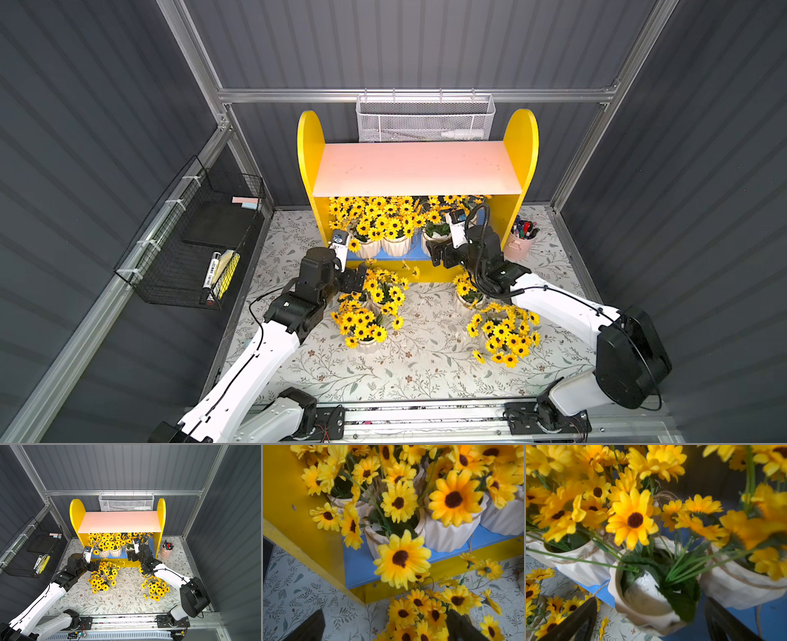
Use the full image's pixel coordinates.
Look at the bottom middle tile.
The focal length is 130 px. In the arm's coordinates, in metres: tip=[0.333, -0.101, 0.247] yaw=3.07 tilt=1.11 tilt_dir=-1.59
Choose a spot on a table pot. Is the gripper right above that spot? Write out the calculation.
Table pot: at (418, 618)
Spot straight below the gripper: (392, 628)
Gap right in the picture ≈ 0.033 m
Gap up in the picture ≈ 0.005 m
Picture right, in the arm's axes = (cos(yaw), sin(yaw)) = (cos(3.07), sin(3.07)) = (-0.997, 0.072)
Picture up, in the arm's axes = (-sin(yaw), cos(yaw)) = (-0.072, -0.997)
Move = gap right * picture right + gap up * picture up = 0.033 * (-0.997, 0.072) + 0.005 * (-0.072, -0.997) = (-0.033, -0.003) m
New position = tip + move = (0.333, -0.101) + (-0.033, -0.003) = (0.300, -0.104) m
Length of the move = sqrt((-0.033)^2 + (-0.003)^2) = 0.033 m
Lined up (within 0.02 m)? 0.033 >= 0.02, so no
